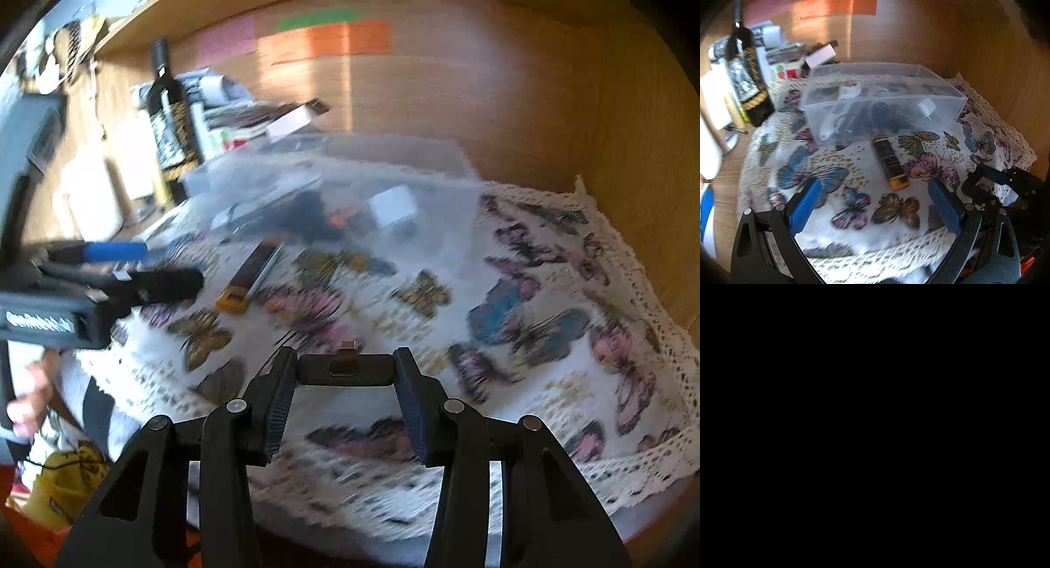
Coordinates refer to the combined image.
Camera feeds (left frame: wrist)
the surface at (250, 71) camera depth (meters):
0.347
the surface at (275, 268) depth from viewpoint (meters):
0.206
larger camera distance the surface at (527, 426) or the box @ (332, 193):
box @ (332, 193)
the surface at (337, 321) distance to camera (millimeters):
165
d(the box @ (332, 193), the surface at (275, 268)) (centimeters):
7.3
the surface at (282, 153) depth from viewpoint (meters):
0.339
